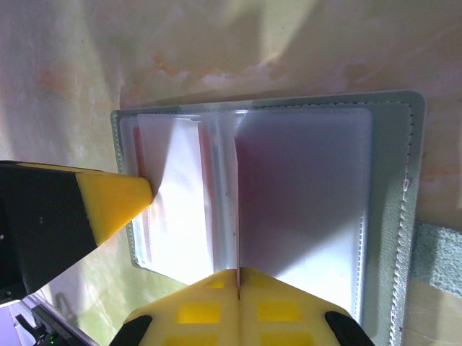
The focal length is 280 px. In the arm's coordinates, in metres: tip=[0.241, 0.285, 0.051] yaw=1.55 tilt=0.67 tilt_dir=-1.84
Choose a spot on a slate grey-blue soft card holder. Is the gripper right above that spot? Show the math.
Slate grey-blue soft card holder: at (390, 216)
Spot straight below the gripper: (286, 241)
Offset right in the image: about 0.037 m
Offset up in the image: about 0.019 m
Image right, in the arm's axes = (cos(yaw), sin(yaw)) = (cos(1.55), sin(1.55)) = (0.021, 1.000)
Image up, in the arm's axes = (-sin(yaw), cos(yaw)) = (-1.000, 0.021)
Move = offset right * image right + offset up * image up = 0.037 * (0.021, 1.000) + 0.019 * (-1.000, 0.021) = (-0.018, 0.037) m
Target = tip + move = (0.241, 0.285) + (-0.018, 0.037) = (0.223, 0.322) m
Distance to move = sqrt((-0.018)^2 + 0.037^2) = 0.041 m
Lined up (within 0.02 m)? 0.041 >= 0.02, so no
